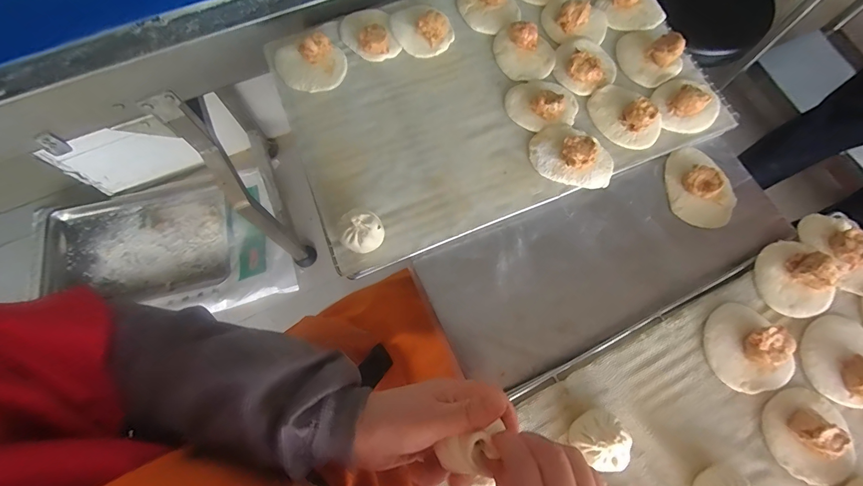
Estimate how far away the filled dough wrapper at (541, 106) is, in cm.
51.9
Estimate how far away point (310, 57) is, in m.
0.520
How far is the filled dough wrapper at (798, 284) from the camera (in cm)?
43.3
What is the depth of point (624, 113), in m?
0.498
